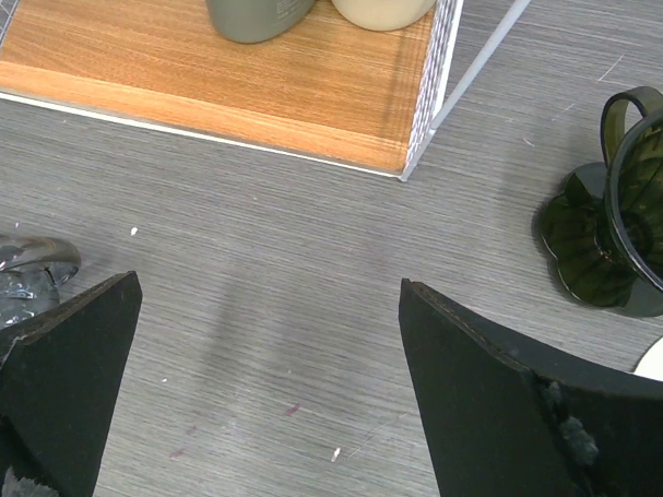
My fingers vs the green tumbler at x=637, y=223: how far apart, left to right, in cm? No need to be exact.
right: 22 cm
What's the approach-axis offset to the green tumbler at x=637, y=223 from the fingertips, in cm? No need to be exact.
11 cm
